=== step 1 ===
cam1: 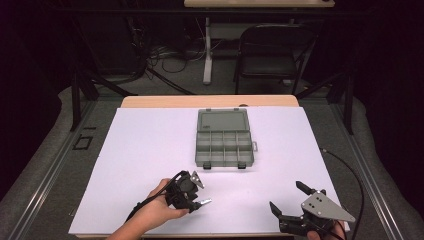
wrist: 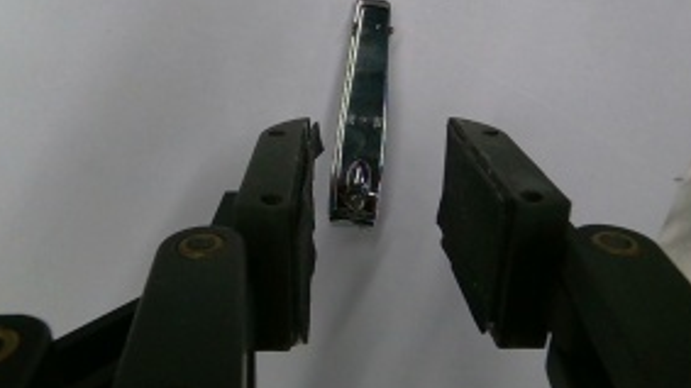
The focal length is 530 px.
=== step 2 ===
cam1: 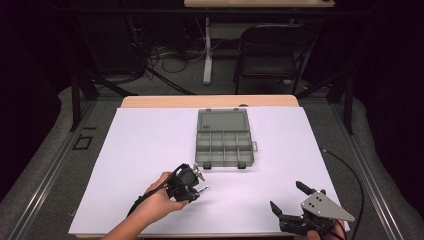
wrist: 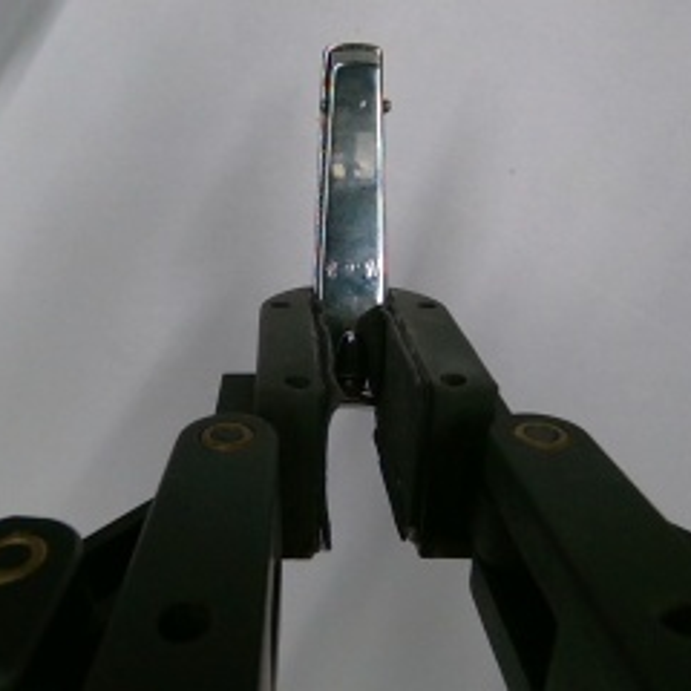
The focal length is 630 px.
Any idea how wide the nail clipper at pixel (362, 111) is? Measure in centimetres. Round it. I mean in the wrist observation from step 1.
1
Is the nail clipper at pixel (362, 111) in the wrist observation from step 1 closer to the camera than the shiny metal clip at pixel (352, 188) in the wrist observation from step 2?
no
